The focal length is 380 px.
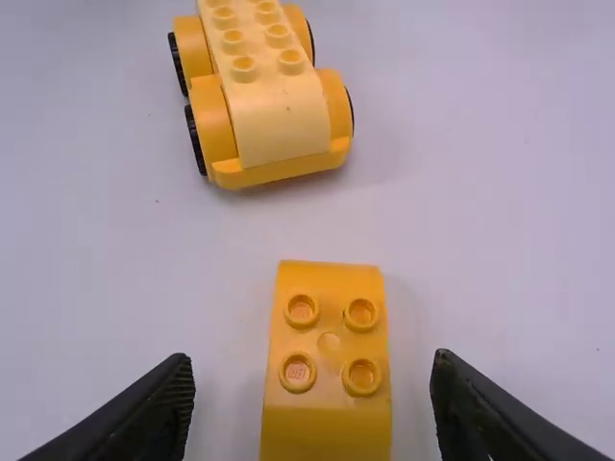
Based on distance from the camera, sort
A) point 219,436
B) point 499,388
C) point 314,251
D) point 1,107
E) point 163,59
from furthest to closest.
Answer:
point 163,59
point 1,107
point 314,251
point 219,436
point 499,388

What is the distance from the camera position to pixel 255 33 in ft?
0.455

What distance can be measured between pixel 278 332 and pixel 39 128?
0.481 feet

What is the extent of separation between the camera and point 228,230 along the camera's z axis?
5.54 inches

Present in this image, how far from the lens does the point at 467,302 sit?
0.430 ft

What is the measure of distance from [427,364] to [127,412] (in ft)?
0.291

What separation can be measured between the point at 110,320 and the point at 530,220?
0.161 metres

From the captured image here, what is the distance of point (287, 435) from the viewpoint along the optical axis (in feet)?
0.288

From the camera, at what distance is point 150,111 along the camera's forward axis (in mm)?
172

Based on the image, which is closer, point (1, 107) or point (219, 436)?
point (219, 436)

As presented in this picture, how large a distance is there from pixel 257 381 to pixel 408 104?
14.5 centimetres

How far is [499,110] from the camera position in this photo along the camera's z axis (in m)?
0.186

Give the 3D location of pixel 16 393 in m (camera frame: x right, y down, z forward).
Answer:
(-0.085, 0.046, 0.108)

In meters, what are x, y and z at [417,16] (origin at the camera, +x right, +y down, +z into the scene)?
(0.066, -0.133, 0.227)

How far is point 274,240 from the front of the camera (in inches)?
5.51

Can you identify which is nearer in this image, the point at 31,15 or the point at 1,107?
the point at 1,107

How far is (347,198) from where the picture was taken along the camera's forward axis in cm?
15.2

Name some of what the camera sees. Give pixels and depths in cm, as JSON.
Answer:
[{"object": "block", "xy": [328, 336], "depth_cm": 9.7}]
